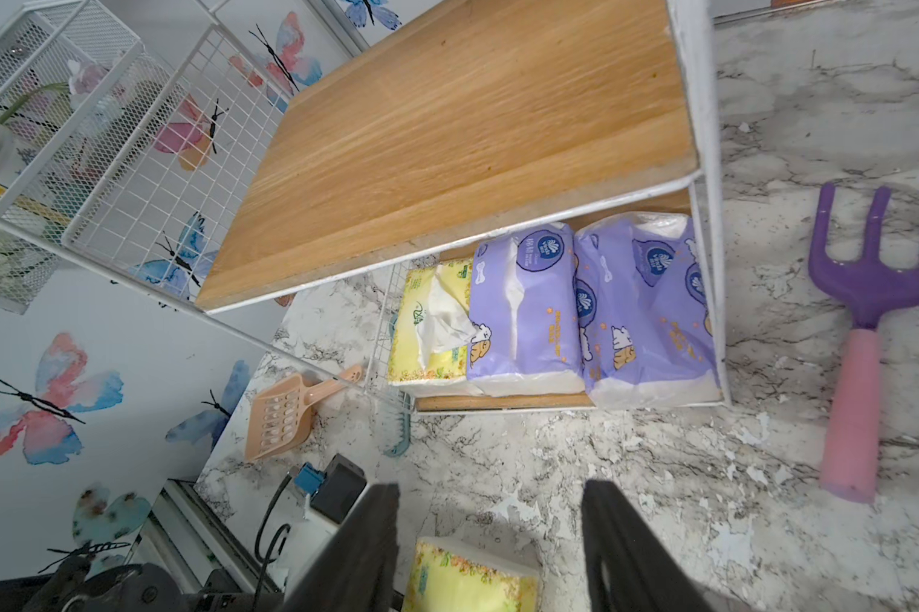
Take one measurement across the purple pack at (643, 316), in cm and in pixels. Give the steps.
True span ≈ 15.7 cm
Edge pixels: (632, 213), (653, 407)
Span in the image = √((653 − 632)² + (407 − 213)²) = 195 px
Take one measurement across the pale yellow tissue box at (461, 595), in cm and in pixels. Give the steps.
True span ≈ 9.7 cm
Edge pixels: (407, 587), (535, 608)
Span in the image = √((535 − 407)² + (608 − 587)²) = 130 px
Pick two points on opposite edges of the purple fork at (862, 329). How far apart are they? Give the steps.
True span ≈ 21.1 cm
Edge pixels: (833, 494), (888, 188)
Span in the image = √((888 − 833)² + (494 − 188)²) = 311 px
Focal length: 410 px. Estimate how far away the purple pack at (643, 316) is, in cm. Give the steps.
Depth = focal length × true span ÷ span in the image = 410 × 15.7 ÷ 195 = 33.0 cm
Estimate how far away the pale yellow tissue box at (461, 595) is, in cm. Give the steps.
Depth = focal length × true span ÷ span in the image = 410 × 9.7 ÷ 130 = 30.6 cm
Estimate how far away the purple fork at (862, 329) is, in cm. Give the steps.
Depth = focal length × true span ÷ span in the image = 410 × 21.1 ÷ 311 = 27.8 cm
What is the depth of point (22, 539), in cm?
49.1
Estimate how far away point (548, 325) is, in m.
0.33
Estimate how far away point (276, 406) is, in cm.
53.5
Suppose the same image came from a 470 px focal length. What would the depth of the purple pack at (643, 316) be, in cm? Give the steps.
Depth = focal length × true span ÷ span in the image = 470 × 15.7 ÷ 195 = 37.8 cm
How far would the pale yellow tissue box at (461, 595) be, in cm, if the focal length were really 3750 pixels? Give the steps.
Depth = focal length × true span ÷ span in the image = 3750 × 9.7 ÷ 130 = 279.8 cm
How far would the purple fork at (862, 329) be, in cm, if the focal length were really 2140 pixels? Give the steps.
Depth = focal length × true span ÷ span in the image = 2140 × 21.1 ÷ 311 = 145.2 cm
